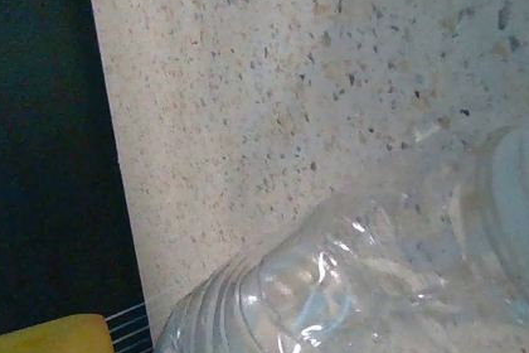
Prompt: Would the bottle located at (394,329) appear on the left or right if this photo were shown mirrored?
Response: left

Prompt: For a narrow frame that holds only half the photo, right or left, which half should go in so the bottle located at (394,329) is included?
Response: right

